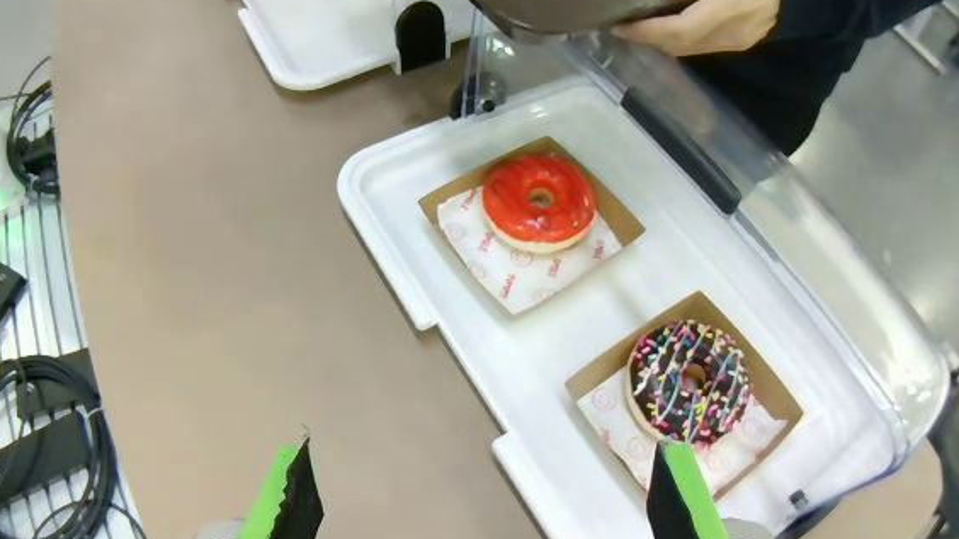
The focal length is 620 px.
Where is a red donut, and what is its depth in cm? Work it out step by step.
Location: (539, 198)
Endpoints: (483, 204), (595, 204)
Apparent span = 595 - 483 = 112 px
Actual span: about 9.2 cm
Depth = focal length * actual span / apparent span = 620 * 9.2 / 112 = 50.9 cm
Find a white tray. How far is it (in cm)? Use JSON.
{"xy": [317, 17], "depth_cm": 66.2}
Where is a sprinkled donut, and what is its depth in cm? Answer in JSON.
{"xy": [691, 391], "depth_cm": 41.3}
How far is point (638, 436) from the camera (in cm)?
41.4
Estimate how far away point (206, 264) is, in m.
0.494
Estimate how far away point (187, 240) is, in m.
0.505
